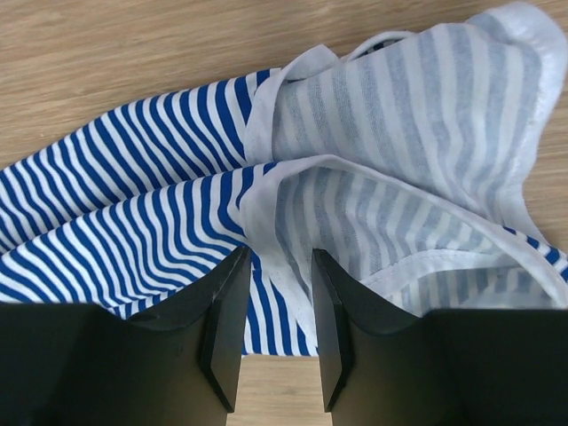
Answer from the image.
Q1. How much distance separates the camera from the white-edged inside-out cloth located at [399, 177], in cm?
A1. 13.9

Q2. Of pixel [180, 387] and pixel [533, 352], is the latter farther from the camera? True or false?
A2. false

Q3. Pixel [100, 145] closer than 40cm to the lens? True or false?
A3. true

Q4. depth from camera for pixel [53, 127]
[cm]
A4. 19.1

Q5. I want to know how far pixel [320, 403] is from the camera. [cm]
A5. 22.6

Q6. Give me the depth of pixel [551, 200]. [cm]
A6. 15.9

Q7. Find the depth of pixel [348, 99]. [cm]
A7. 13.3

